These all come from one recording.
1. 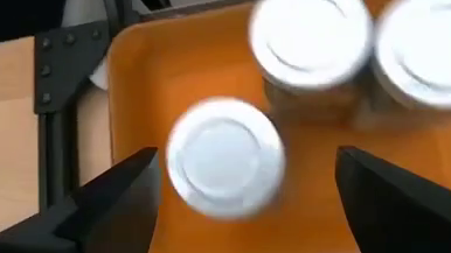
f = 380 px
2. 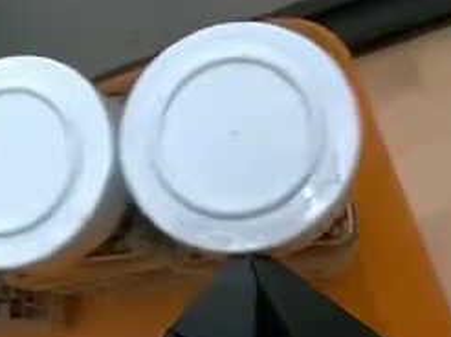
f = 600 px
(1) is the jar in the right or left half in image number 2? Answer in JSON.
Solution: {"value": "left"}
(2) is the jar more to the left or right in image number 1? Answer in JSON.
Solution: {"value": "right"}
